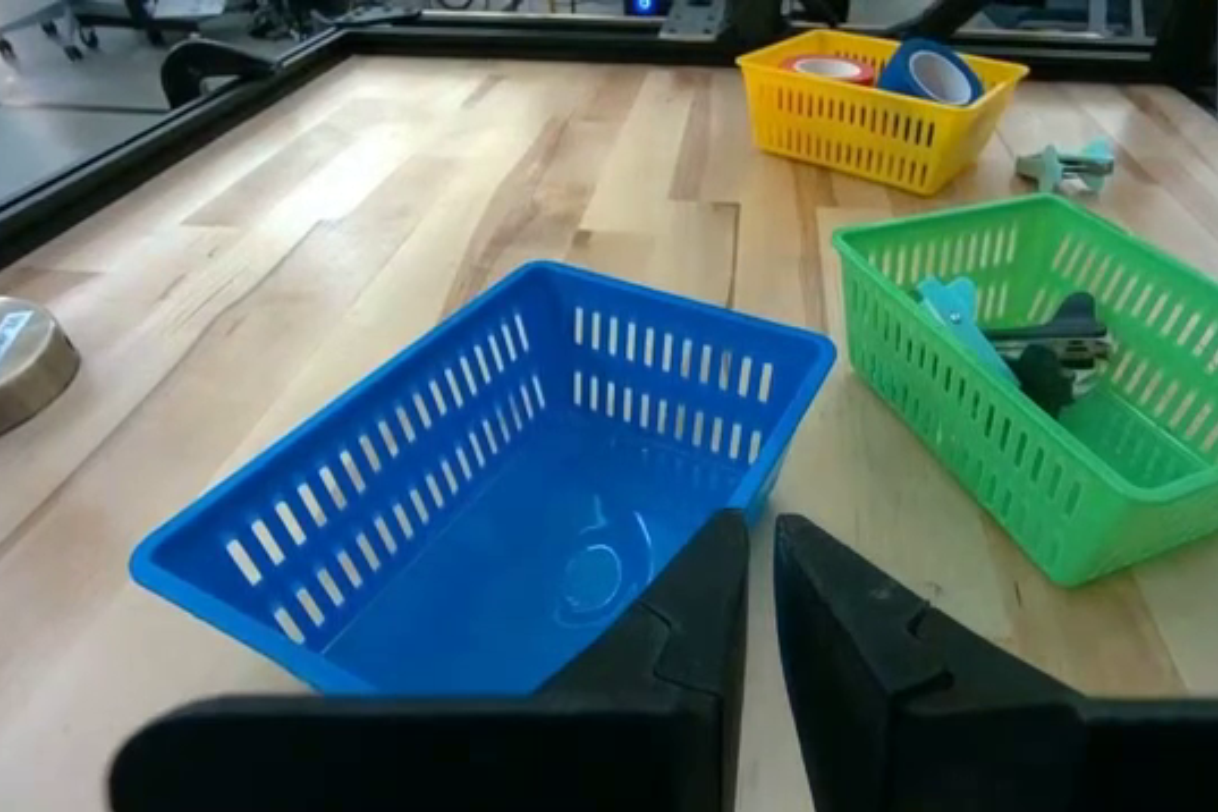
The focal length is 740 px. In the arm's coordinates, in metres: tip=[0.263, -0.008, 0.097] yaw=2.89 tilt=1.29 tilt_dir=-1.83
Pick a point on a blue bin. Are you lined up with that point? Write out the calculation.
Blue bin: at (506, 491)
Spot straight below the gripper: below the picture
Gap right in the picture ≈ -0.073 m
Gap up in the picture ≈ 0.114 m
Picture right, in the arm's axes = (cos(yaw), sin(yaw)) = (cos(2.89), sin(2.89)) = (-0.969, 0.249)
Picture up, in the arm's axes = (-sin(yaw), cos(yaw)) = (-0.249, -0.969)
Move = gap right · picture right + gap up · picture up = -0.073 · (-0.969, 0.249) + 0.114 · (-0.249, -0.969) = (0.042, -0.129) m
Goal = tip + move = (0.263, -0.008) + (0.042, -0.129) = (0.305, -0.137) m
Distance to move = √(0.042² + (-0.129)²) = 0.136 m
Lined up (within 0.02 m)? 0.136 ≥ 0.02, so no
